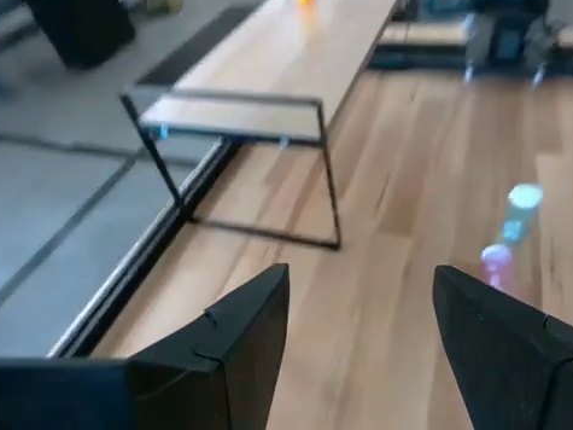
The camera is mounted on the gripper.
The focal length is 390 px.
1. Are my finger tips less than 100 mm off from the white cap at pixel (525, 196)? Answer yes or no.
no
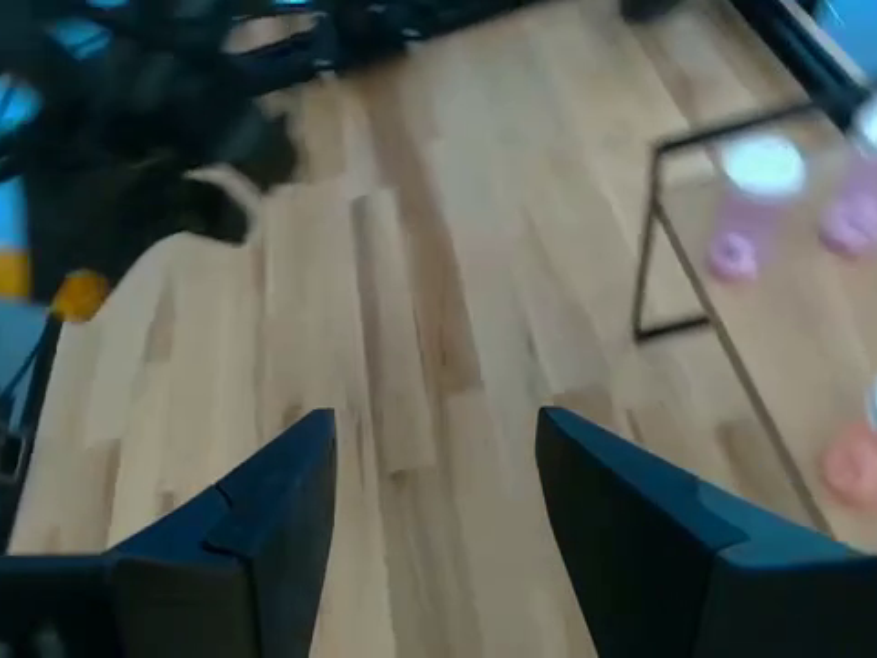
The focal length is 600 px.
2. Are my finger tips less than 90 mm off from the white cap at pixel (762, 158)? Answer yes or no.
no
